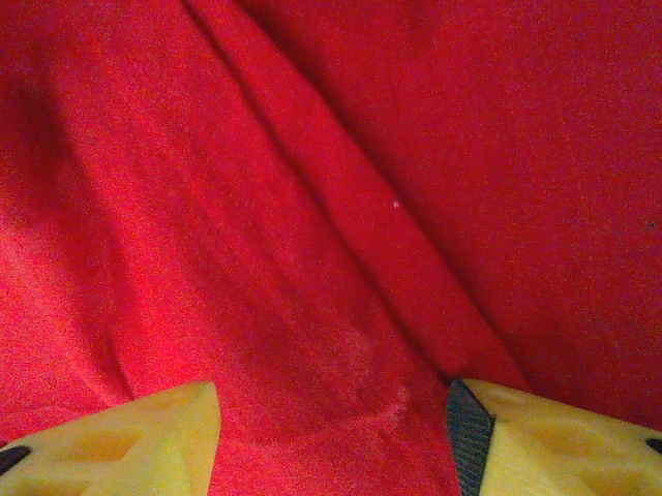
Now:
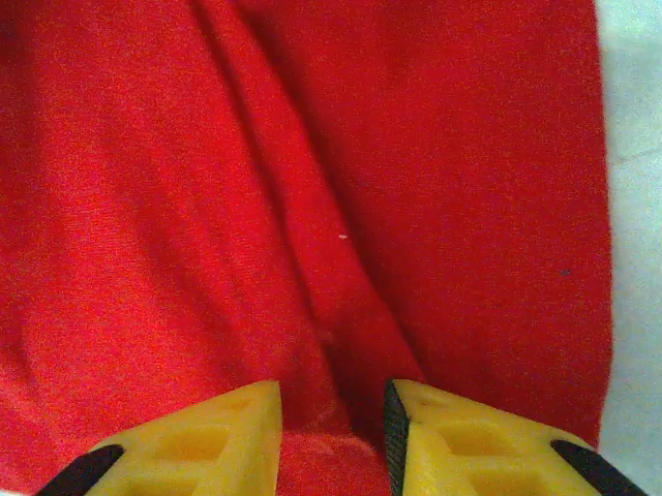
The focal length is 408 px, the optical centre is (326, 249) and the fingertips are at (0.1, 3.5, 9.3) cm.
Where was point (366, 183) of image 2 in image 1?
[408, 156]
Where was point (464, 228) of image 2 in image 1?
[528, 193]
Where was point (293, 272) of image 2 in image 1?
[346, 256]
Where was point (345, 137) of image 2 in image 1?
[376, 112]
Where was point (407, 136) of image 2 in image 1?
[443, 100]
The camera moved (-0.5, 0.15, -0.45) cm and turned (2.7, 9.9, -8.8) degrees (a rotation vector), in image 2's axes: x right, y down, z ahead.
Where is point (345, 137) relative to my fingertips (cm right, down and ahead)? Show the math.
Same point in image 1: (376, 112)
Lens distortion: small
With the camera's turn undone = (376, 112) rotated by (-2.7, -9.9, 8.8) degrees = (324, 138)
Parallax in x = 324 - 345 = -21 px
Pixels from centre = 324 - 326 = -2 px
Depth = (focal length * move right - pixels from centre * move ahead) / parallax = (408 * (-0.5) - (-2) * (-0.45)) / (-21) = (-204 - 0.9) / (-21) = -204.9 / (-21) = 9.8 cm
Right of the camera = (x - centre x) * depth / focal length = (345 - 326) * 9.8 / 408 = 0.5 cm
Down from the camera = (y - centre y) * depth / focal length = (137 - 249) * 9.8 / 408 = -2.7 cm
From the fingertips = (right, down, depth) - fingertips = (0.5, -2.7, 9.8) - (0.1, 3.5, 9.3) = (0.4, -6.2, 0.5) cm
Between the fingers? no
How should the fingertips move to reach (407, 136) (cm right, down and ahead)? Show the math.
Same point in image 1: (443, 100)
Lens distortion: small
With the camera's turn undone = (443, 100) rotated by (-2.7, -9.9, 8.8) degrees = (387, 140)
Parallax in x = 387 - 407 = -20 px
Pixels from centre = 387 - 326 = 61 px
Depth = (focal length * move right - pixels from centre * move ahead) / parallax = (408 * (-0.5) - 61 * (-0.45)) / (-20) = (-204 - (-27.45)) / (-20) = -176.55 / (-20) = 8.8 cm
Right of the camera = (x - centre x) * depth / focal length = (407 - 326) * 8.8 / 408 = 1.7 cm
Down from the camera = (y - centre y) * depth / focal length = (136 - 249) * 8.8 / 408 = -2.4 cm
From the fingertips = (right, down, depth) - fingertips = (1.7, -2.4, 8.8) - (0.1, 3.5, 9.3) = (1.6, -5.9, -0.5) cm
Between the fingers? no
